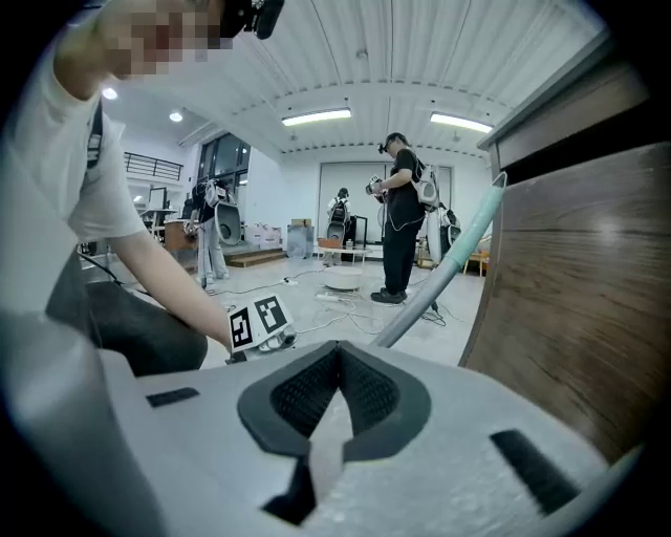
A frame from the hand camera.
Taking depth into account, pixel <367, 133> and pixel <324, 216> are 8 ft apart.
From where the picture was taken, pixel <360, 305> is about 4 ft away.
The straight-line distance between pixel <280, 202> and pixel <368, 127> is 10 ft.
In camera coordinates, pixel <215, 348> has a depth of 2 ft.
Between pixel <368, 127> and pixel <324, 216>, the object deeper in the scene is pixel <324, 216>.
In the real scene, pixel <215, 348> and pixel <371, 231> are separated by 13 ft, point to point.
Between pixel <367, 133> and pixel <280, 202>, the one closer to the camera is pixel <367, 133>.
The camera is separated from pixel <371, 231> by 14 ft.
